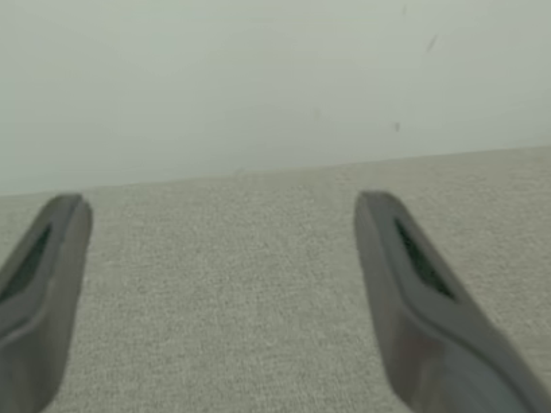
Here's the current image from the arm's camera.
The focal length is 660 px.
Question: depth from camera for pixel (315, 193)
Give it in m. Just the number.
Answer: 0.418

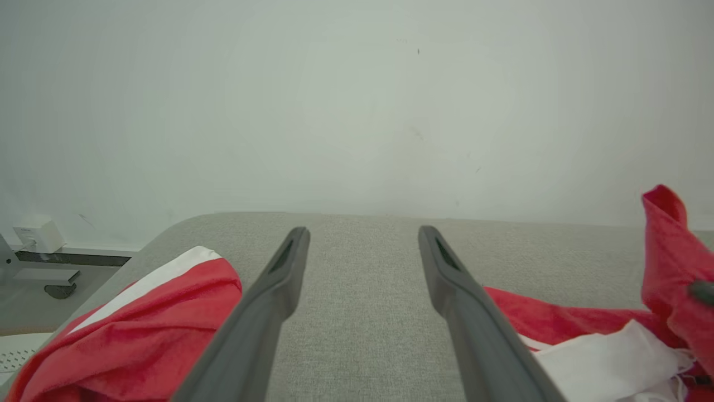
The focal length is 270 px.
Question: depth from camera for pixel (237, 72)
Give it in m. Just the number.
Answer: 0.565

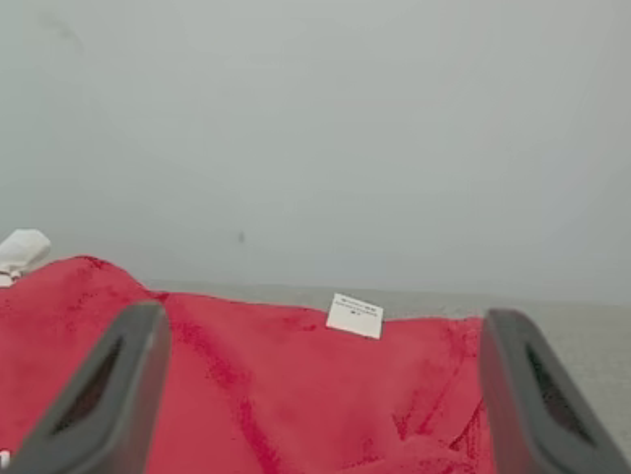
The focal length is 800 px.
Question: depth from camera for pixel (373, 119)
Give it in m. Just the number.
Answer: 0.634

